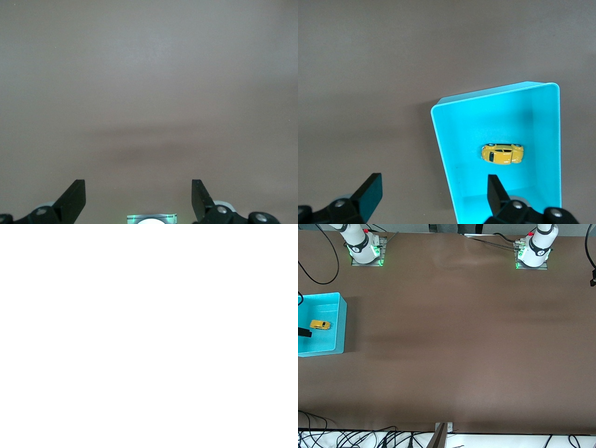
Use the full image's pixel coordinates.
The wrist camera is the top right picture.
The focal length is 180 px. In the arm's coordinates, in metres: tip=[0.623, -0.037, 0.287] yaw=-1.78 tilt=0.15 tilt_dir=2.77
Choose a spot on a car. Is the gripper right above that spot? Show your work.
Car: pixel (502, 153)
Going straight down, the gripper lands at: (445, 105)
Gap right in the picture ~ 0.140 m
Gap up in the picture ~ -0.114 m
Picture right, in the arm's axes = (cos(yaw), sin(yaw)) = (cos(-1.78), sin(-1.78)) = (-0.208, -0.978)
Picture up, in the arm's axes = (-sin(yaw), cos(yaw)) = (0.978, -0.208)
Move = gap right * picture right + gap up * picture up = 0.140 * (-0.208, -0.978) + (-0.114) * (0.978, -0.208) = (-0.141, -0.113) m
New position = tip + move = (0.623, -0.037) + (-0.141, -0.113) = (0.482, -0.150) m
Distance to move = sqrt((-0.141)**2 + (-0.113)**2) = 0.181 m
Lined up (within 0.02 m)? 0.181 >= 0.02, so no
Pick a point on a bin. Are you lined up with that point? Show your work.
Bin: pixel (442, 140)
Going straight down, the gripper lands at: (445, 105)
Gap right in the picture ~ -0.004 m
Gap up in the picture ~ -0.062 m
Picture right, in the arm's axes = (cos(yaw), sin(yaw)) = (cos(-1.78), sin(-1.78)) = (-0.208, -0.978)
Picture up, in the arm's axes = (-sin(yaw), cos(yaw)) = (0.978, -0.208)
Move = gap right * picture right + gap up * picture up = -0.004 * (-0.208, -0.978) + (-0.062) * (0.978, -0.208) = (-0.060, 0.017) m
New position = tip + move = (0.623, -0.037) + (-0.060, 0.017) = (0.563, -0.020) m
Distance to move = sqrt((-0.060)**2 + 0.017**2) = 0.062 m
Lined up (within 0.02 m)? 0.062 >= 0.02, so no
